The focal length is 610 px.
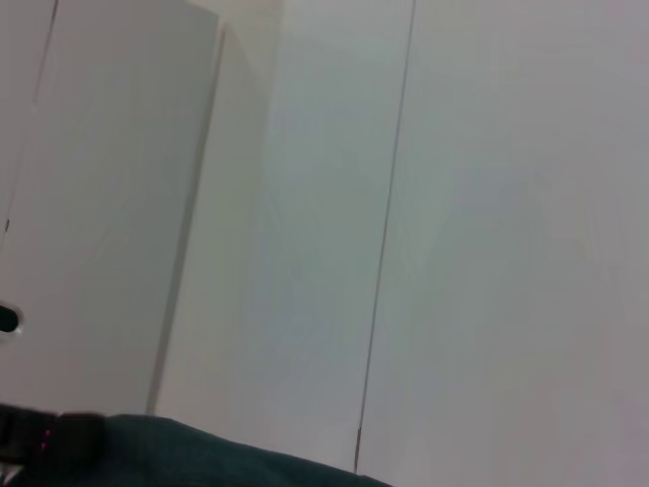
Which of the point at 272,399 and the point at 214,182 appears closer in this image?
the point at 272,399

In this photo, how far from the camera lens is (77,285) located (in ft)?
3.899

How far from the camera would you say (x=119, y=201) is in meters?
1.236

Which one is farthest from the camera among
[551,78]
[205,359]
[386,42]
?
[205,359]

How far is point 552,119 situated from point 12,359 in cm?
102.3

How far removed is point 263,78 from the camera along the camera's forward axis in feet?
3.544

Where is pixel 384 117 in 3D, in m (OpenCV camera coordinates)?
(0.065, -0.157, 0.748)

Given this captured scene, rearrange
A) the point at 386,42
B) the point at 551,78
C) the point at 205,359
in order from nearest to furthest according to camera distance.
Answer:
the point at 551,78
the point at 386,42
the point at 205,359

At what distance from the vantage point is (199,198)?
125.2 cm

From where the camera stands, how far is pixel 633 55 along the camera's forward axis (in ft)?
1.575

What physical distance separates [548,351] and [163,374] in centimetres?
92.4

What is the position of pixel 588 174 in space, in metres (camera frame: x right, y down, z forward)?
(0.208, -0.058, 0.500)

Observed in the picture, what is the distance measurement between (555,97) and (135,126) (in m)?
0.943

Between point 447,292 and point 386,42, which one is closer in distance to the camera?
point 447,292

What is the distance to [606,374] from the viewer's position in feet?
1.495

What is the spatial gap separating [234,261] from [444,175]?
508 mm

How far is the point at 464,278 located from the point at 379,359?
149 millimetres

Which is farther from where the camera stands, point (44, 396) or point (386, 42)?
point (44, 396)

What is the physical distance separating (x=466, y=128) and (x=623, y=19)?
17.4 cm

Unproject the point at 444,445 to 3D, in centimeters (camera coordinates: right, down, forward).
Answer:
(10.6, 18.7, 57.9)

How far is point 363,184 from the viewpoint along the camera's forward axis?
76.3 centimetres

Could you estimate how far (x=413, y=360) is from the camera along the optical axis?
63.6 cm

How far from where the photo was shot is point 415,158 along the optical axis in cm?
68.7
